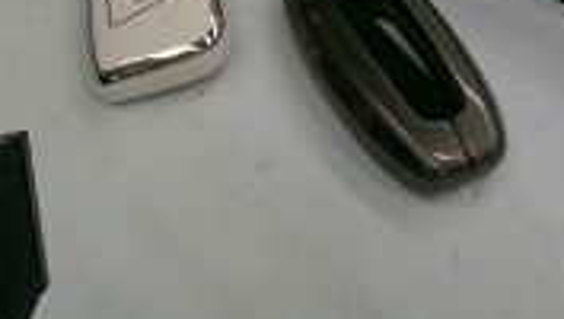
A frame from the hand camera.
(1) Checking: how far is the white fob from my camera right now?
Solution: about 20.0 centimeters
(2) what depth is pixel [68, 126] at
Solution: about 19.3 centimeters
